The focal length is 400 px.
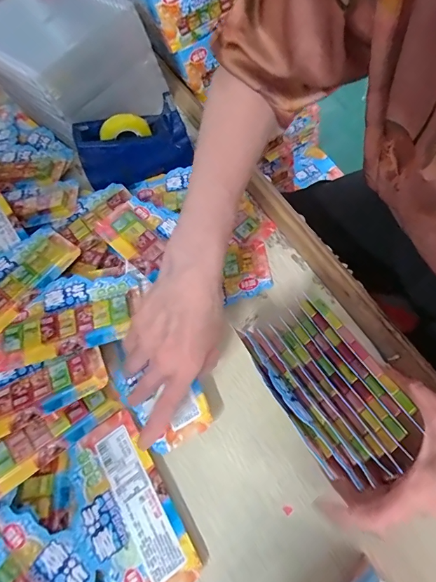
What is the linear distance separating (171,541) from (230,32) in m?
0.416

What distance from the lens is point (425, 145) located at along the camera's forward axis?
0.783 feet

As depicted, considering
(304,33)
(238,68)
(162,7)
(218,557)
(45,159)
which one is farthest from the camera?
(45,159)

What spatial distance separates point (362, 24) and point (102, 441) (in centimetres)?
41.2

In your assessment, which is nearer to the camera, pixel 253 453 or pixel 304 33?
pixel 304 33

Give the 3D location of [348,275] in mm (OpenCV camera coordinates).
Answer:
(136, -18, 402)

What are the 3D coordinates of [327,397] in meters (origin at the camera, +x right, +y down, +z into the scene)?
(0.090, 0.084, 0.330)

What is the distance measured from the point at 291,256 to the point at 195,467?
22.3 cm

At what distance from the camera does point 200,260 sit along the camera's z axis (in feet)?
1.105

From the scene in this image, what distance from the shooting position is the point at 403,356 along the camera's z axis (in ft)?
1.175

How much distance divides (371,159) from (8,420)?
0.393 m

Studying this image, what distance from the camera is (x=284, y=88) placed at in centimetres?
34.2

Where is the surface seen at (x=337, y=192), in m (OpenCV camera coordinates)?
(0.168, -0.139, 0.531)

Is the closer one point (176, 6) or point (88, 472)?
point (88, 472)

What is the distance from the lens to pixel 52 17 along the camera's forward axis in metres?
0.456

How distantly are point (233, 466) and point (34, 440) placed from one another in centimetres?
18.0

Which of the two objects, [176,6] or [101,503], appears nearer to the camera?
[101,503]

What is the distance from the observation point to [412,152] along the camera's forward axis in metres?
0.257

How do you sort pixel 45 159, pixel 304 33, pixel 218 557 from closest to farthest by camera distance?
pixel 304 33 < pixel 218 557 < pixel 45 159

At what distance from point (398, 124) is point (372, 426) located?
0.741ft

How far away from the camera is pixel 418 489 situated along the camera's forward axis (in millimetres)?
268

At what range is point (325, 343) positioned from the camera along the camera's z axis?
0.347 meters

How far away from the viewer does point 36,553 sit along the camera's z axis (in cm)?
36.6
